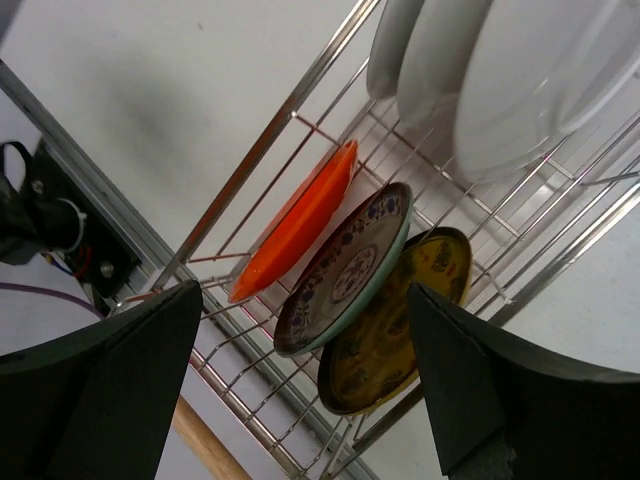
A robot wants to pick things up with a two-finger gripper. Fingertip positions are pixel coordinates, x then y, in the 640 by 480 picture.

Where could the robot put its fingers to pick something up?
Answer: [[277, 210], [331, 251]]

